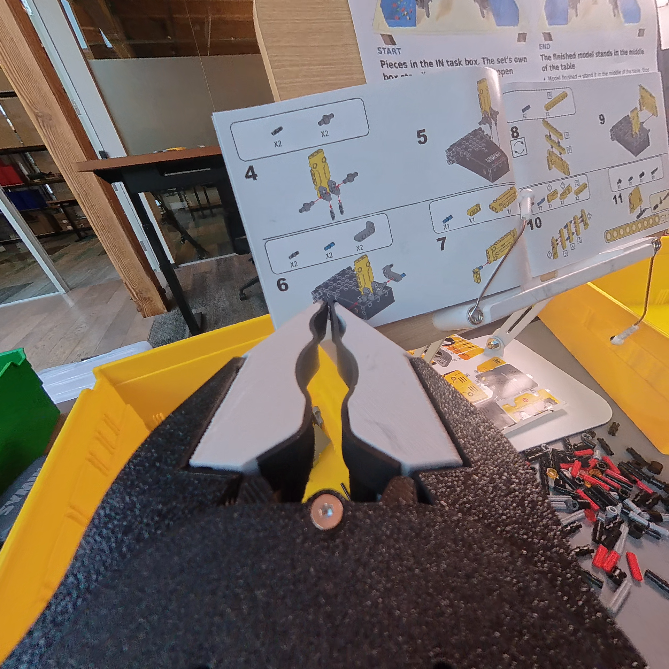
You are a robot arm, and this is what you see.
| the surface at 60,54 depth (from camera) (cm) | 225 |
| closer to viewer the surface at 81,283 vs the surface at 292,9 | surface at 292,9 |
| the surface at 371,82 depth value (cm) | 16 |
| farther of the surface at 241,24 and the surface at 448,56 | surface at 241,24 |
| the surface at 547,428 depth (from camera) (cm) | 28 |
